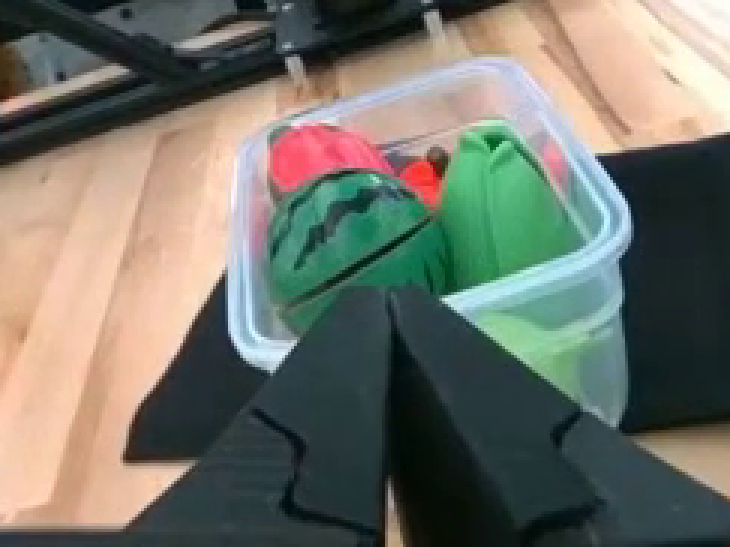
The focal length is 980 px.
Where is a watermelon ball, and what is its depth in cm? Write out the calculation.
Pixel: (352, 229)
Endpoints: (269, 266), (434, 220)
Size in pixels = √((434 − 269)² + (266 − 220)²) = 171 px
True size ≈ 5.6 cm
Depth = focal length × true size ÷ size in pixels = 980 × 5.6 ÷ 171 = 32.1 cm
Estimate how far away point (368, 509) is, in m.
0.06
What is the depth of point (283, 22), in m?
0.77
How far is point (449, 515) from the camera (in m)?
0.08
